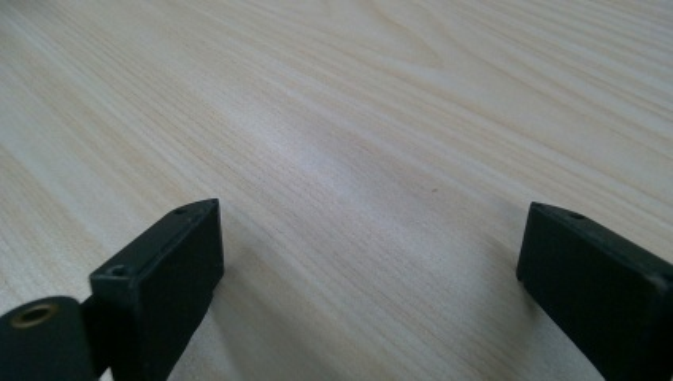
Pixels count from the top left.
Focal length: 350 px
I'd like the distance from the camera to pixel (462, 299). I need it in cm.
9.9 cm
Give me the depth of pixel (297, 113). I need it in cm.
12.9 cm
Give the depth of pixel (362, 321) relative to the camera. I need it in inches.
3.8 in
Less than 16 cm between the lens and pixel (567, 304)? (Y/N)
Y
